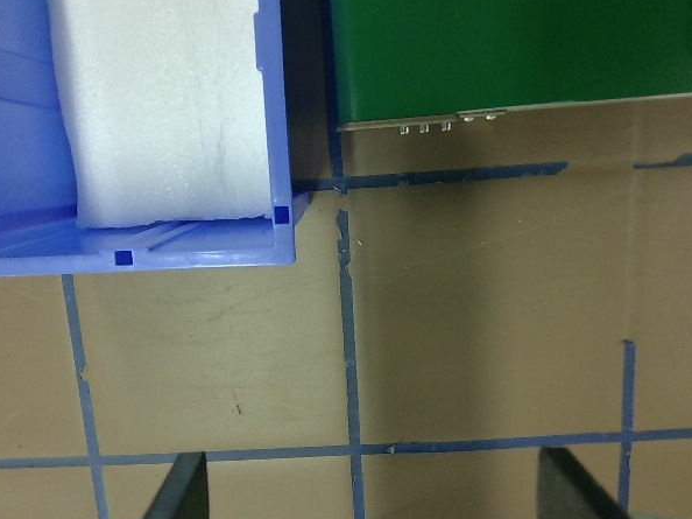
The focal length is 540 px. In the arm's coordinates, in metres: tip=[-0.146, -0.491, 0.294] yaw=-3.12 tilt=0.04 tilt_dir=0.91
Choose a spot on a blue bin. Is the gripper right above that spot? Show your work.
Blue bin: at (13, 184)
Where the gripper would land: (352, 284)
Offset right in the image: about -0.223 m
Offset up in the image: about 0.090 m
Image right, in the arm's axes = (cos(yaw), sin(yaw)) = (cos(-3.12), sin(-3.12)) = (-1.000, -0.022)
Image up, in the arm's axes = (-sin(yaw), cos(yaw)) = (0.022, -1.000)
Move = offset right * image right + offset up * image up = -0.223 * (-1.000, -0.022) + 0.090 * (0.022, -1.000) = (0.225, -0.085) m
New position = tip + move = (-0.146, -0.491) + (0.225, -0.085) = (0.079, -0.576) m
Distance to move = sqrt(0.225^2 + (-0.085)^2) = 0.241 m
Lined up (within 0.02 m)? 0.241 >= 0.02, so no
